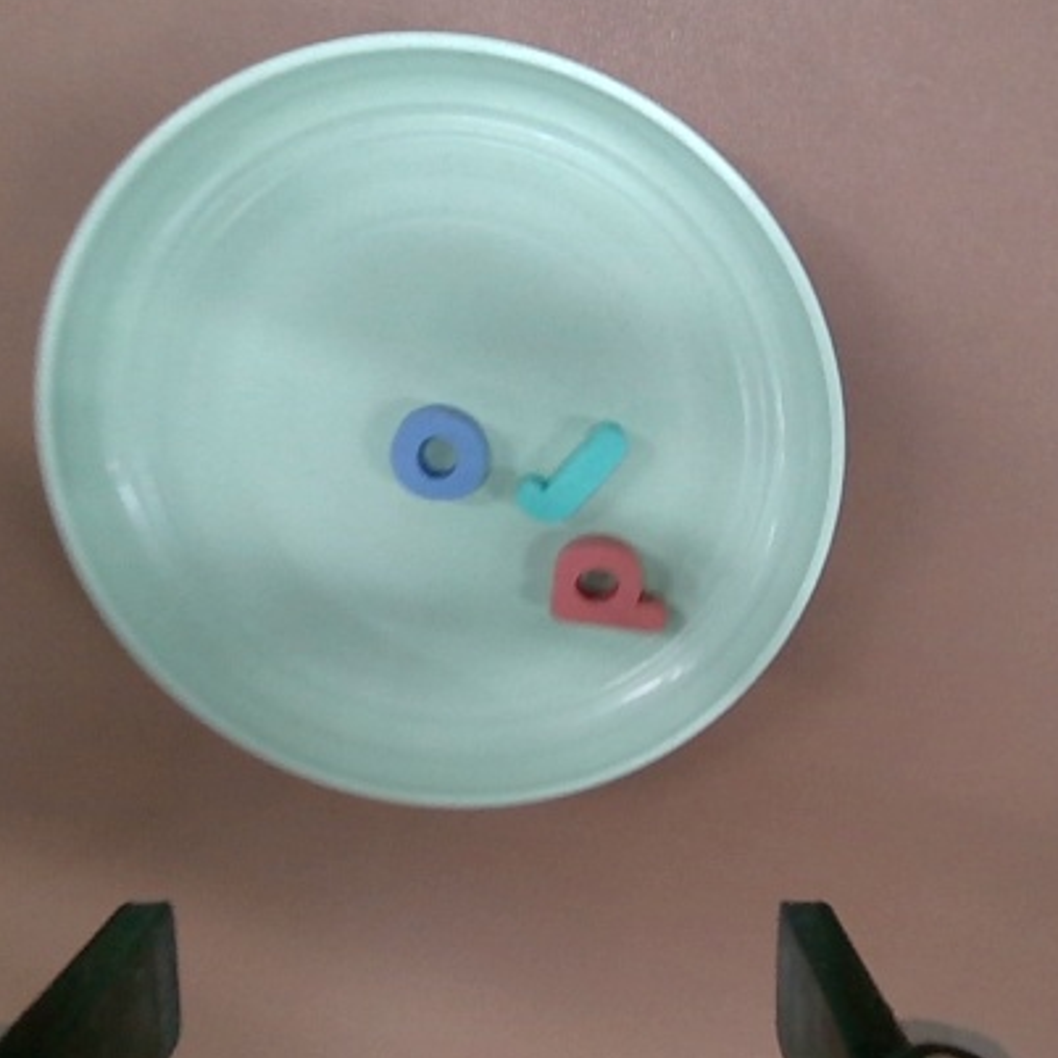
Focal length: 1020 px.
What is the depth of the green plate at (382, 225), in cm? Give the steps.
Physical size: about 19.3 cm
Opposite edges: (38, 419), (840, 419)
Apparent size = 840 - 38 = 802 px
Distance from the camera = focal length * physical size / apparent size = 1020 * 19.3 / 802 = 24.5 cm
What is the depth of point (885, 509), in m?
0.281
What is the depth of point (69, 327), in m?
0.240
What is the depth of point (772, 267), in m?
0.232
